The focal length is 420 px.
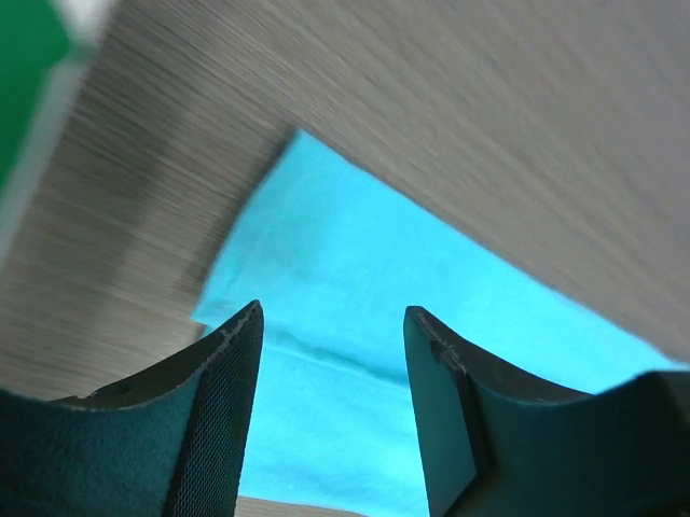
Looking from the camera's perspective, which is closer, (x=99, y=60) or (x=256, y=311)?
(x=256, y=311)

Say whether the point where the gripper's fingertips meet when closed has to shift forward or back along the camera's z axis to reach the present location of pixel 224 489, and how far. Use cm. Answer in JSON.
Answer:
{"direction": "back", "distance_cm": 5.1}

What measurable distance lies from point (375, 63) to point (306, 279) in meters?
0.12

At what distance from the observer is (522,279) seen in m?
0.30

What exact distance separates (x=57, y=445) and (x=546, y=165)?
0.31 meters

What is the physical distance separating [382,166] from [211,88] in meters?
0.10

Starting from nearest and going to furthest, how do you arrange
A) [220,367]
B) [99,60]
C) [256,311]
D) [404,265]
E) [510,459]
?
[510,459], [220,367], [256,311], [99,60], [404,265]

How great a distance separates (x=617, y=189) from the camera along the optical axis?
0.32 metres

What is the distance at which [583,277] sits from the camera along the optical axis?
0.33 m

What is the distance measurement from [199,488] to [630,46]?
37.1 cm

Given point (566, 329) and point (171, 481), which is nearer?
point (171, 481)

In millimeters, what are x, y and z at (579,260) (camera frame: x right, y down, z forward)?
(178, -1, 320)

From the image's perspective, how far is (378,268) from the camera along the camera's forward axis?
250mm

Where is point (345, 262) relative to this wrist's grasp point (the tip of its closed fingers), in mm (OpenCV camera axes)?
(3, -17, 91)

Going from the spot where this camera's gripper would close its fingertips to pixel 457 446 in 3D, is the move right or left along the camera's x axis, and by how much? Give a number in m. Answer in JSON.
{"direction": "right", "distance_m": 0.026}

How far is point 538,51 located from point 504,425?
0.28 m

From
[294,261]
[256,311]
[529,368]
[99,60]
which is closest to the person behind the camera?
[256,311]

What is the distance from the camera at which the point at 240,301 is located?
221 mm

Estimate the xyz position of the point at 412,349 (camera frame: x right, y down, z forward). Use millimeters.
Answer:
(21, 28, 132)

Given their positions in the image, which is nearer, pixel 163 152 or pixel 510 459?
pixel 510 459

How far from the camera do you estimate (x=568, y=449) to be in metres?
0.05

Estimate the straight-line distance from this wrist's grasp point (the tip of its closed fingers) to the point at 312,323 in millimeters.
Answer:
94

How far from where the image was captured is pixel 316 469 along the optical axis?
26.1 cm

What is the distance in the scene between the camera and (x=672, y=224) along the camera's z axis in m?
0.36

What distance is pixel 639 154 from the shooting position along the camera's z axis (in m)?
0.32

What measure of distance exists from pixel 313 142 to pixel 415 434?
203 mm

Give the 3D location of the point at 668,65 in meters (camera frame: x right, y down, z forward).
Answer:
(0.244, -0.148, 0.317)
